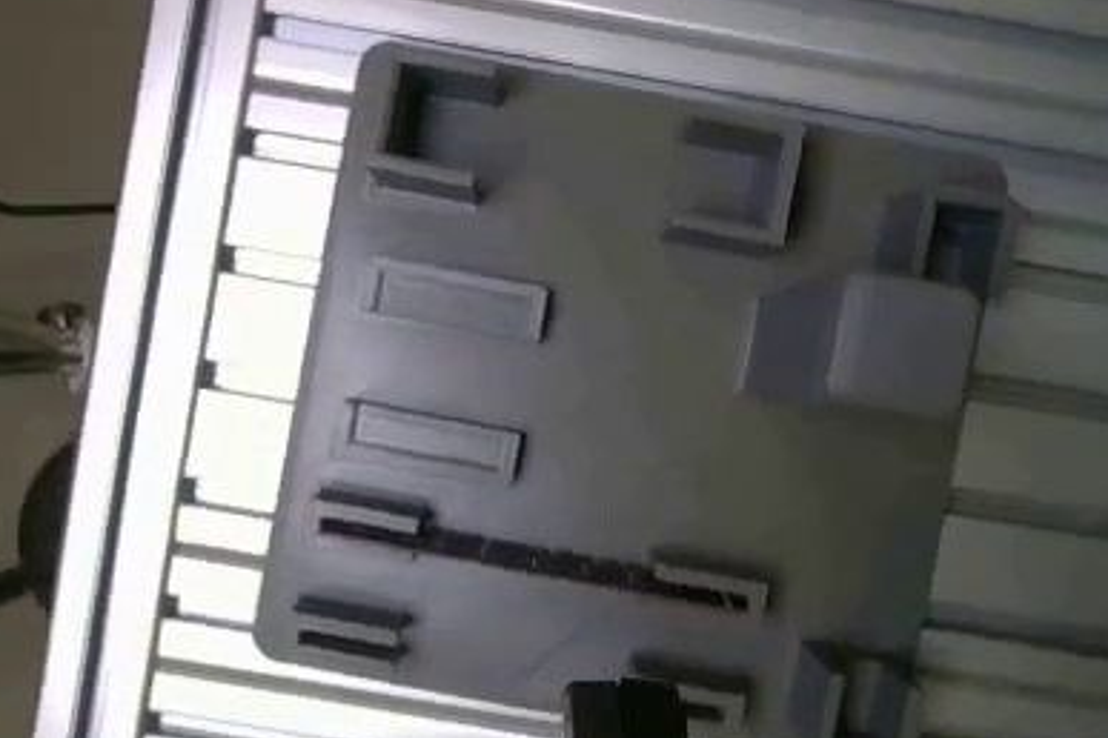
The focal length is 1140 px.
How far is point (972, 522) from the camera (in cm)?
37.9
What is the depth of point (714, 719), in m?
0.355
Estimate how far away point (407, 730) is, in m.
0.380
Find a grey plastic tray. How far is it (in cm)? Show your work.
Pixel: (637, 367)
Endpoints: (309, 344), (949, 471)
Span in pixels = sqrt((949 - 309)**2 + (471 - 344)**2) = 652 px
Real span ~ 21.5 cm
Distance from the camera = focal length * real span / span in pixels = 1140 * 21.5 / 652 = 37.6 cm
